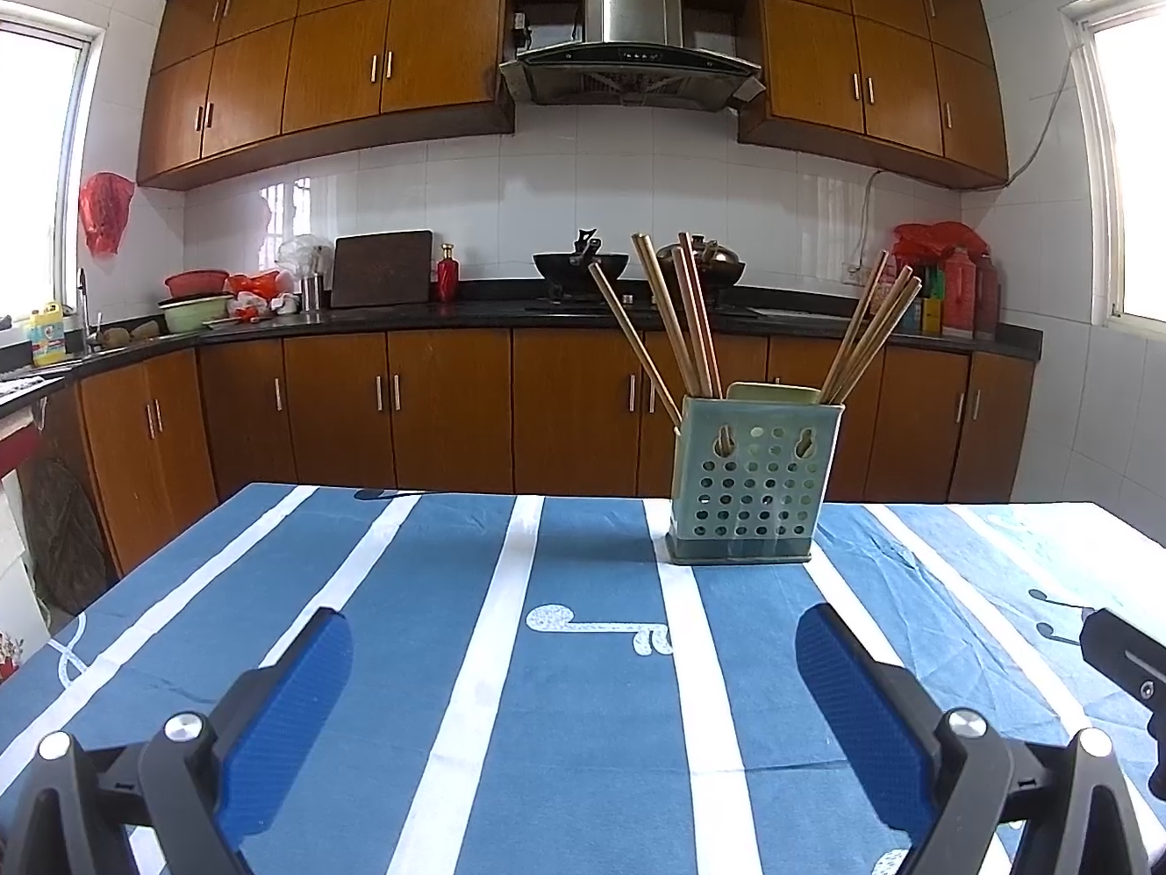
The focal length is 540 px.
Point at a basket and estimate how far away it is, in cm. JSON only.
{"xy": [746, 495], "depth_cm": 42.4}
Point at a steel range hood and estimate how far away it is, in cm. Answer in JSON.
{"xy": [633, 55], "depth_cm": 132.8}
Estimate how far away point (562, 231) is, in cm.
193.7
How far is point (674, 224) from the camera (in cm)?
191.8
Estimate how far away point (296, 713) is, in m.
0.081
